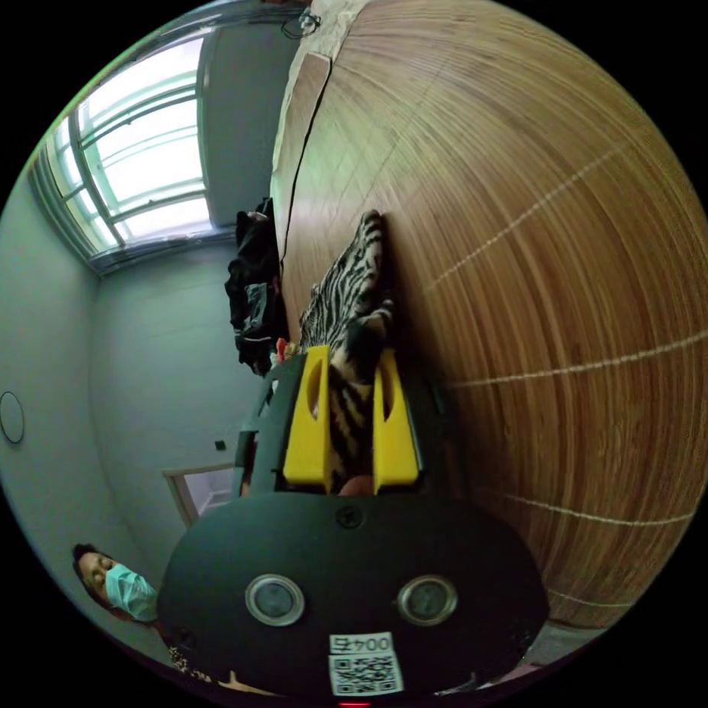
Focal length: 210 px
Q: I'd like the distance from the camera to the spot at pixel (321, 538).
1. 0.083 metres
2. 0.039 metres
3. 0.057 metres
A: 2.
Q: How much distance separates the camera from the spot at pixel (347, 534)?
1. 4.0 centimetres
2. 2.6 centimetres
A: 1.
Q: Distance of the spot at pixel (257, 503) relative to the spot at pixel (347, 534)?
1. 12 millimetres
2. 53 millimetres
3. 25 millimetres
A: 3.
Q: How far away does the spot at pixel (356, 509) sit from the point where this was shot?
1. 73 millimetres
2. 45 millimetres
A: 2.
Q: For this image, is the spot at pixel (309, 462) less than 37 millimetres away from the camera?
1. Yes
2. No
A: 2.
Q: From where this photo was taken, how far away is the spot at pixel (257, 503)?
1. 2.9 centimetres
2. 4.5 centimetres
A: 2.
